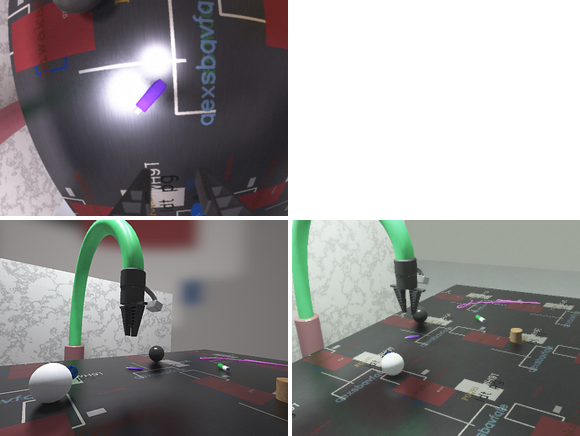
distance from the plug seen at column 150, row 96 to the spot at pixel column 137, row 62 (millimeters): 40
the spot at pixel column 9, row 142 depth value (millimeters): 401
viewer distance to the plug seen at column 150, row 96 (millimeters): 170
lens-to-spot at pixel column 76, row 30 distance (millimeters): 155
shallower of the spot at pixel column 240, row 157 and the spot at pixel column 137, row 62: spot at pixel column 137, row 62
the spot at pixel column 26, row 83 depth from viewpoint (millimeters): 182
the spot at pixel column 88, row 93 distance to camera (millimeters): 180
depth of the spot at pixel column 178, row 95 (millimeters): 172
